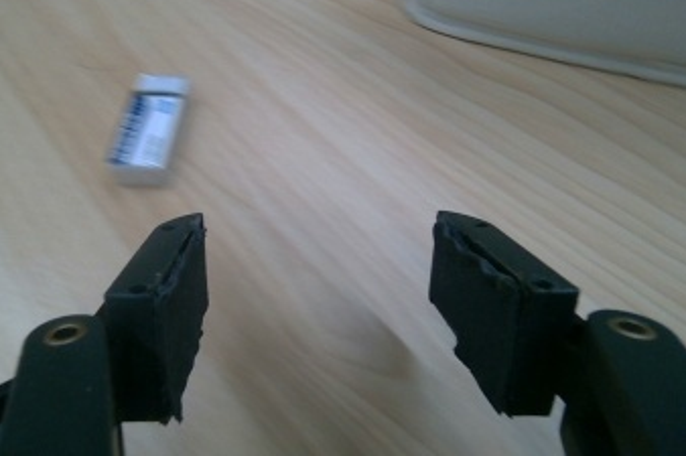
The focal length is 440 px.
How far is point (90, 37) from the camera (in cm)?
18.8
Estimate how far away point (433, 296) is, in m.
0.11
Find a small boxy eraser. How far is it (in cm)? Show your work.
Pixel: (143, 150)
Opposite edges: (121, 123), (176, 137)
Span in the image = √((176 − 121)² + (137 − 123)²) = 57 px
True span ≈ 1.9 cm
Depth = focal length × true span / span in the image = 440 × 1.9 / 57 = 14.7 cm
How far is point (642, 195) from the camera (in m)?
0.14
